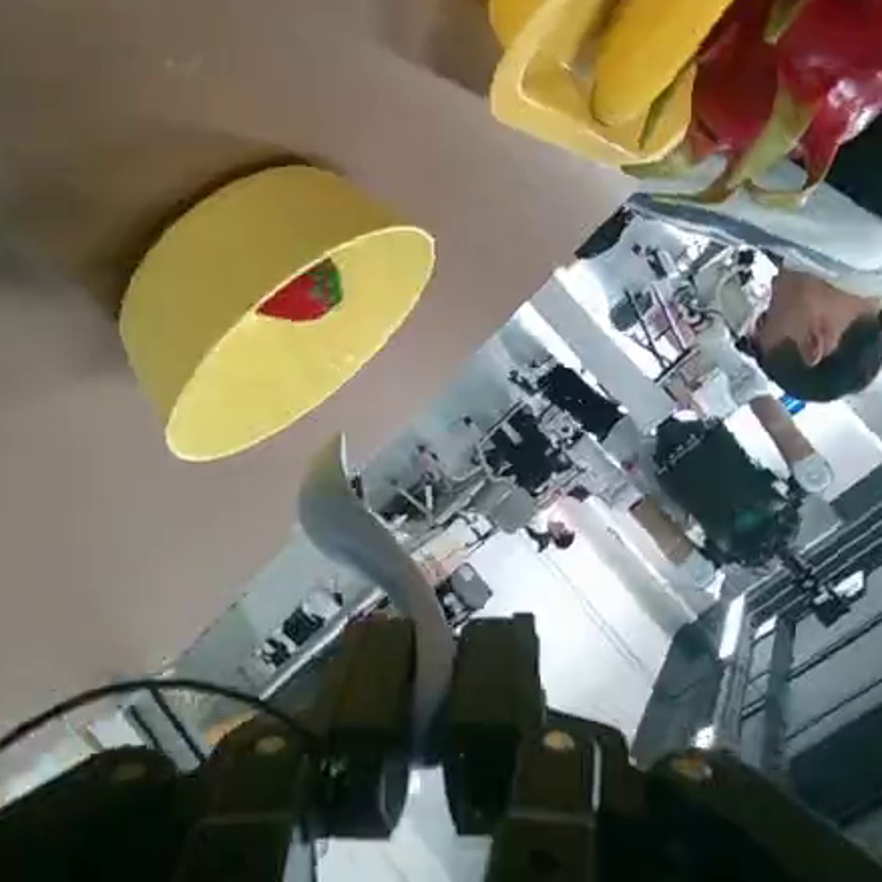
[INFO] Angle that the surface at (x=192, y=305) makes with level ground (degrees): 74
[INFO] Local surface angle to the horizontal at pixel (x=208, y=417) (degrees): 54
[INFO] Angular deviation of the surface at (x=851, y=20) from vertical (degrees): 16
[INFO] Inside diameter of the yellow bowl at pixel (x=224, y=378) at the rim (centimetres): 11
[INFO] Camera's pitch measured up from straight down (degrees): 82
